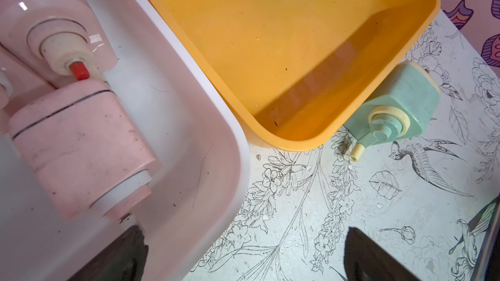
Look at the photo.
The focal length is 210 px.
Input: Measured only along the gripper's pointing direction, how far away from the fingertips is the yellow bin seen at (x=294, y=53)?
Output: 21.6 cm
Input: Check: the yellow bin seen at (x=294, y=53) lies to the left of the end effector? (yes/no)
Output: No
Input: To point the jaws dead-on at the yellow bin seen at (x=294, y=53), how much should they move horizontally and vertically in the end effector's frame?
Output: Right 6.5 cm, up 4.1 cm
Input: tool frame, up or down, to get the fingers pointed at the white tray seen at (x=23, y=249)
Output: Down
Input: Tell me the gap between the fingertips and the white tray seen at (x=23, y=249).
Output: 17.9 cm
